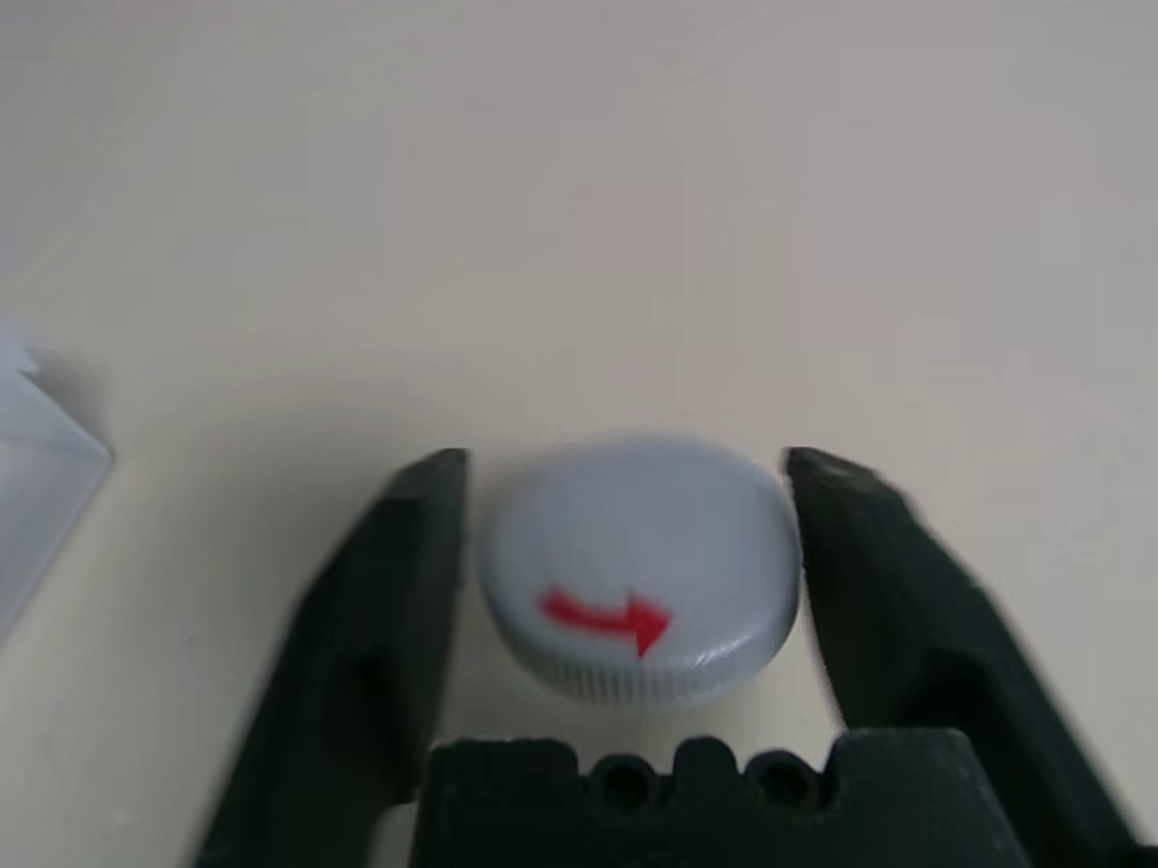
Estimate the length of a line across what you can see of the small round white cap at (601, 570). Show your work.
Real span ≈ 4.8 cm
Edge pixels: (478, 570), (800, 570)
Apparent span = 800 − 478 = 322 px
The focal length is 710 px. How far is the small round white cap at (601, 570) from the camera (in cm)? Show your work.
Distance from the camera = focal length × real span / apparent span = 710 × 4.8 / 322 = 10.6 cm
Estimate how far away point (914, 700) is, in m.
0.076
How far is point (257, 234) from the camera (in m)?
0.241
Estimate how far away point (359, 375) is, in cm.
20.5
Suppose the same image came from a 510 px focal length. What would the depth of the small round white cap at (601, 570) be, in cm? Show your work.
Distance from the camera = focal length × real span / apparent span = 510 × 4.8 / 322 = 7.6 cm
